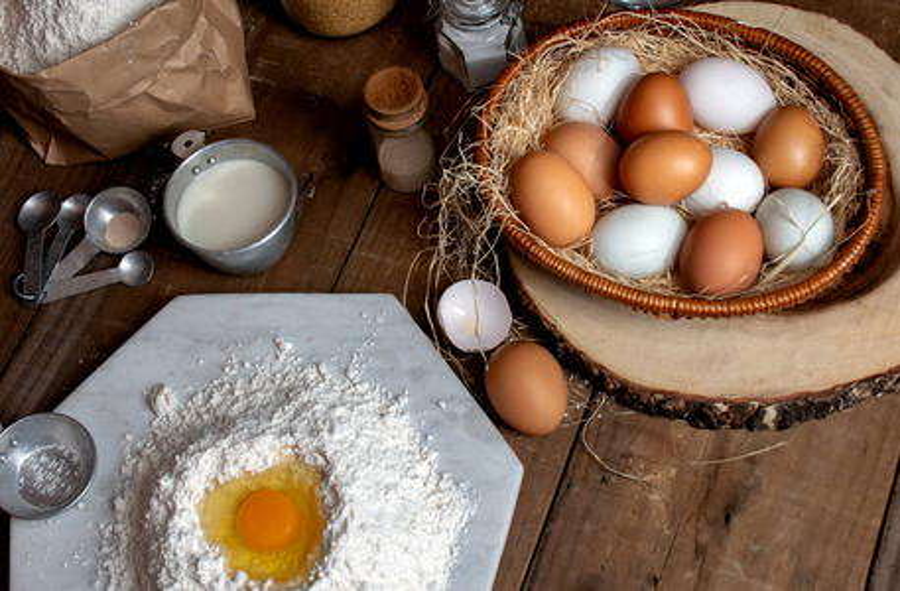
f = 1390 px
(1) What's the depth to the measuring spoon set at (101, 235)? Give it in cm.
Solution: The measuring spoon set at (101, 235) sits 89.6 centimeters from the camera.
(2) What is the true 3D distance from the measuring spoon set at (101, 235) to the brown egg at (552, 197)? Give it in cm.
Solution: In the real scene, the measuring spoon set at (101, 235) and the brown egg at (552, 197) are separated by 30.2 centimeters, point to point.
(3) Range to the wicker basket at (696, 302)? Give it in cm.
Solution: In camera coordinates, the wicker basket at (696, 302) has a depth of 77.2 centimeters.
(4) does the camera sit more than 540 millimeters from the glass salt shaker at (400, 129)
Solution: Yep.
